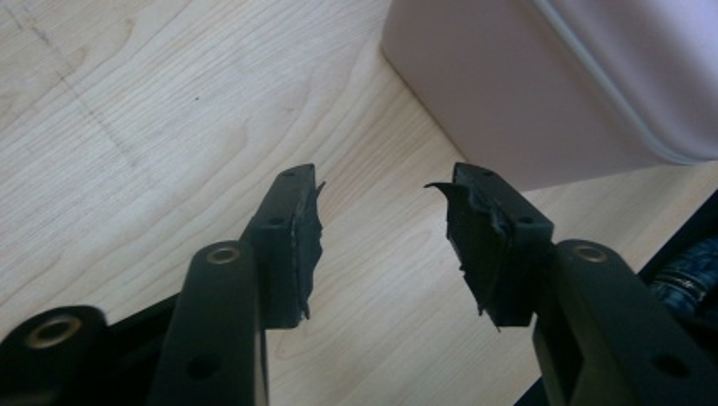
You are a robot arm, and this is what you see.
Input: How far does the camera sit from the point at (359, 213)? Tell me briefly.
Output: The point at (359, 213) sits 10 inches from the camera.
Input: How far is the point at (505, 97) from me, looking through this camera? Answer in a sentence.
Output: Relative to the camera, the point at (505, 97) sits at a depth of 7 inches.
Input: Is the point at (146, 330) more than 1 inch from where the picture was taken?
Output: Yes.
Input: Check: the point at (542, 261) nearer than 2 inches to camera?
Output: No.
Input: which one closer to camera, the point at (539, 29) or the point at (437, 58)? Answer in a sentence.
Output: The point at (539, 29) and the point at (437, 58) differ in depth, and the closer of them is the point at (539, 29).
